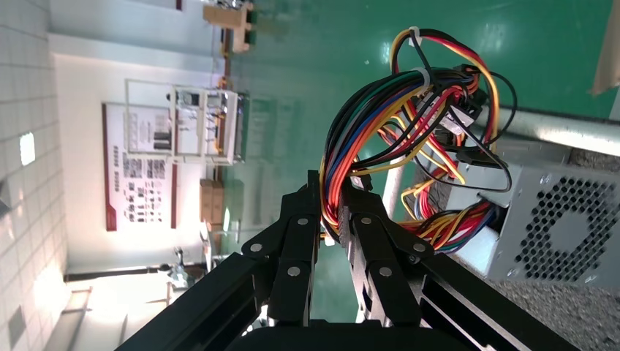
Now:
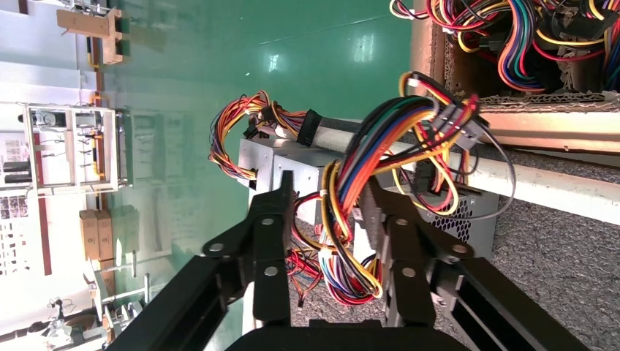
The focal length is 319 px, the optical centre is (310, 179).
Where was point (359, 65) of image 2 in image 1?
[490, 55]
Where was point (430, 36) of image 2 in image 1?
out of view
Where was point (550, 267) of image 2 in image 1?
out of view
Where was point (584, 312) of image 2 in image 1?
out of view
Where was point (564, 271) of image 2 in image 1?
out of view
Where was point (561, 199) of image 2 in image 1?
out of view
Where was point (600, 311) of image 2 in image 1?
out of view
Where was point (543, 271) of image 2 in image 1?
out of view
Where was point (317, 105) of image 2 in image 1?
hidden
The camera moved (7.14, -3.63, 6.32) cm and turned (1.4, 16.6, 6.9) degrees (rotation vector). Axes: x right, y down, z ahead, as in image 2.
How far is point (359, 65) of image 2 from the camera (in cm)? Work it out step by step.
Match in image 1: (490, 55)
Lens distortion: small
Without the rotation = (490, 55) rotated by (-1.4, -16.6, -6.9) degrees = (368, 63)
Shift in x = 368 - 359 = 9 px, too small to triangulate
Depth: about 170.2 cm
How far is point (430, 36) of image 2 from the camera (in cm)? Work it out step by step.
Match in image 1: out of view, so can't triangulate
Depth: about 28.1 cm
